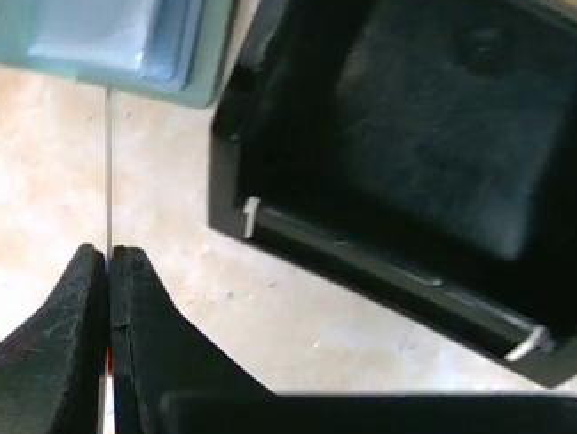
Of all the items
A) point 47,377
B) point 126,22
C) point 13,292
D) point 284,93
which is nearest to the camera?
point 47,377

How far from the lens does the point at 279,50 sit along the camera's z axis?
0.216 metres

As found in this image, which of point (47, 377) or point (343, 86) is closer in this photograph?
point (47, 377)

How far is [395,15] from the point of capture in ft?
0.915

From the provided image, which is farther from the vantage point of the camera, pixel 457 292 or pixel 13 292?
pixel 13 292

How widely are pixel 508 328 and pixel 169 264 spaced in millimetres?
128

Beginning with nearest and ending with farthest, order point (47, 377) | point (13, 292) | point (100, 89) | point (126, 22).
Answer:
point (47, 377) < point (126, 22) < point (100, 89) < point (13, 292)

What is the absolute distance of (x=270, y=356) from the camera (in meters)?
0.308

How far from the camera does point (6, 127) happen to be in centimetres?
31.2

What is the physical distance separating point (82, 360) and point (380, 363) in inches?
8.75

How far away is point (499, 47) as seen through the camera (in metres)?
0.274

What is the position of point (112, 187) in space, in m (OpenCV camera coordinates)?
(-0.072, -0.012, 0.308)

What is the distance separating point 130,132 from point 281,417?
27.8 centimetres

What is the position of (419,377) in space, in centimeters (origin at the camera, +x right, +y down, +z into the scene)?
(4.6, 5.8, 29.9)

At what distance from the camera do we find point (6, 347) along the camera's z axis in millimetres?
90

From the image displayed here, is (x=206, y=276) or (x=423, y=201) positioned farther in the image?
(x=206, y=276)

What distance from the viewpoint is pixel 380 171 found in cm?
28.8

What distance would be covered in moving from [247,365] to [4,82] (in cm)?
15.4

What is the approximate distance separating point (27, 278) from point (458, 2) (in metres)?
0.203

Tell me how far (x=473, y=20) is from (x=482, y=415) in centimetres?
25.5

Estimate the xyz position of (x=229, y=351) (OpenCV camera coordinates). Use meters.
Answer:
(-0.024, 0.053, 0.310)

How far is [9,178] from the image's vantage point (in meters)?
0.315

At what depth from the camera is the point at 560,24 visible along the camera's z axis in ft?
0.882
